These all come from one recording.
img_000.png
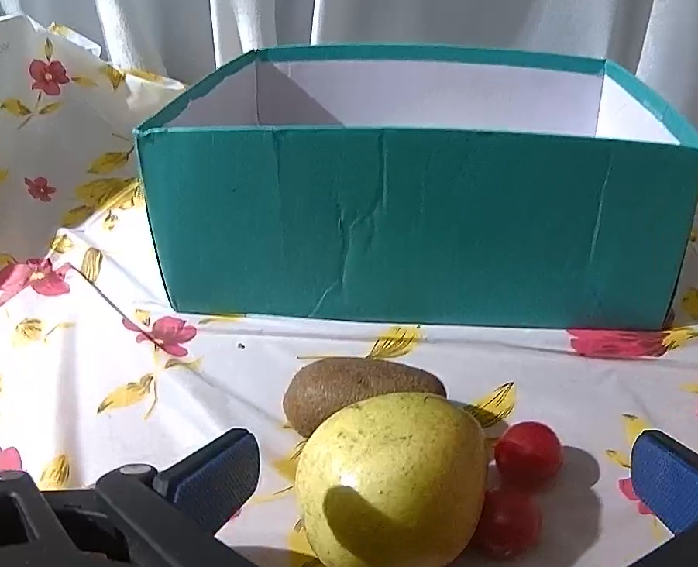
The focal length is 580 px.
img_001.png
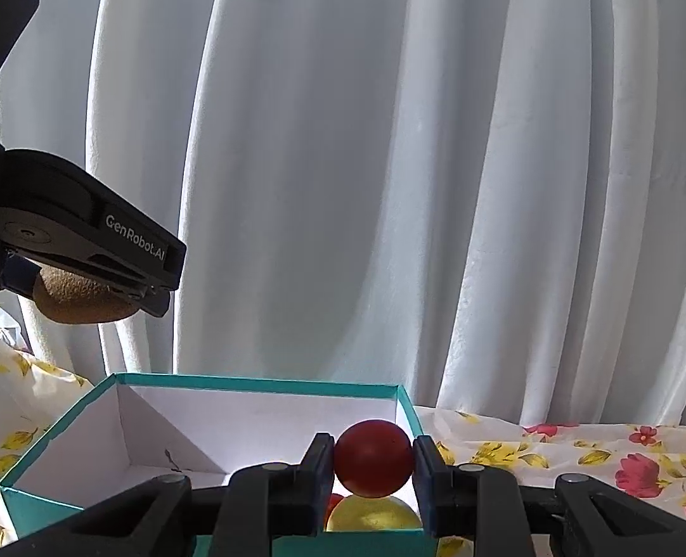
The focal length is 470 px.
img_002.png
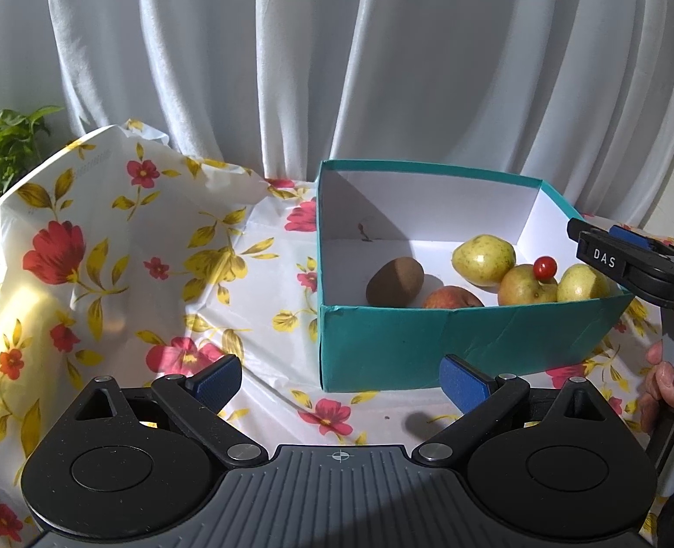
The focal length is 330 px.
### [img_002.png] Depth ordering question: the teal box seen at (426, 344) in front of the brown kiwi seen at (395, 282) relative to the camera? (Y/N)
Y.

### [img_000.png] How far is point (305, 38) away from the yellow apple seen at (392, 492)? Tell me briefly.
A string stretched from point (305, 38) to the yellow apple seen at (392, 492) would measure 20.2 in.

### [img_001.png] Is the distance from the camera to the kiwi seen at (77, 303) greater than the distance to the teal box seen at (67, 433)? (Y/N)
N.

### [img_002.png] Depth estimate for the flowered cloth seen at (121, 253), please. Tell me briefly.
Along the camera's viewing axis, the flowered cloth seen at (121, 253) is 11.8 in out.

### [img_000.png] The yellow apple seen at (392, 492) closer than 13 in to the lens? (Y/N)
Y.

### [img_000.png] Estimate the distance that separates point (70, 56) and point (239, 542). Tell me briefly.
Between point (70, 56) and point (239, 542), the distance is 19.1 in.

